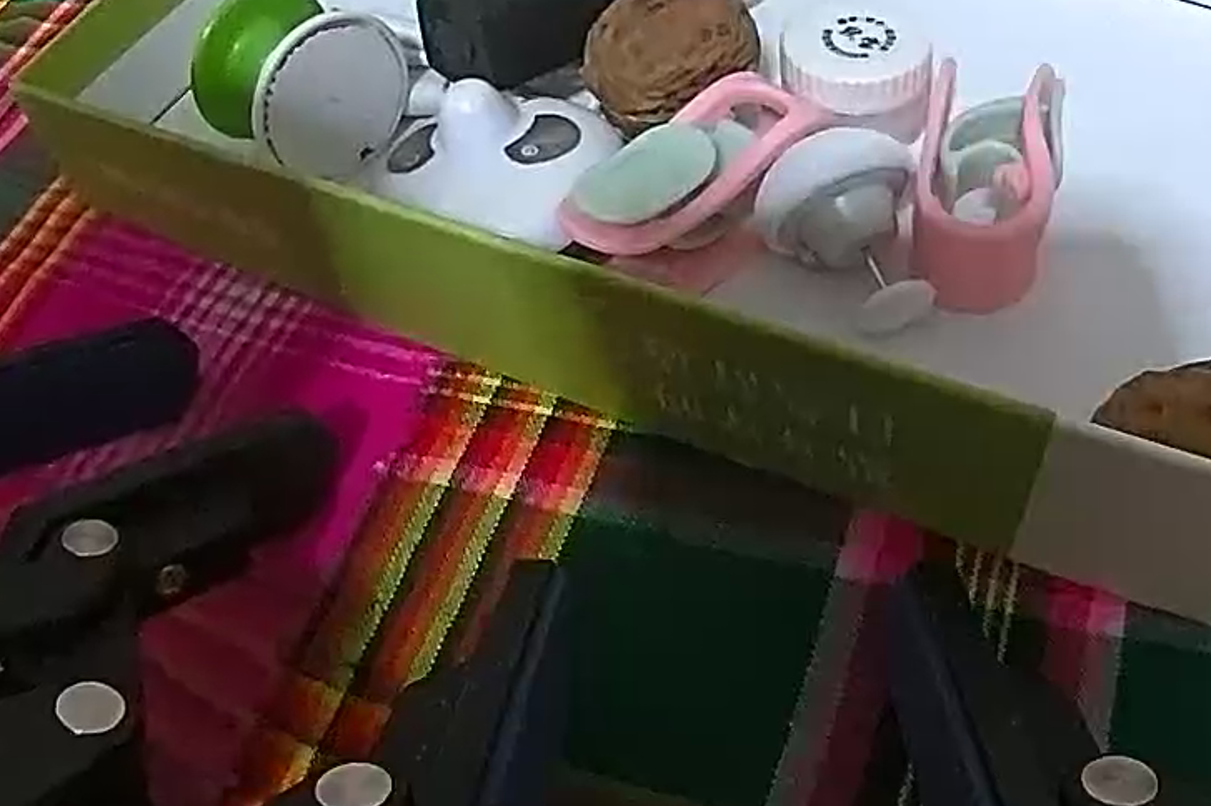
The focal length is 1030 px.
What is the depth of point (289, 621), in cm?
13.2
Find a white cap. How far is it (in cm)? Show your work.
Pixel: (863, 60)
Edges: (780, 39), (930, 77)
Apparent size = √((930 - 780)² + (77 - 39)²) = 155 px
Real size ≈ 2.7 cm
Distance from the camera = focal length · real size / apparent size = 1030 · 2.7 / 155 = 17.9 cm
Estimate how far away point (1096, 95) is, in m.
0.187
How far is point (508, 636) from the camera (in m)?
0.100
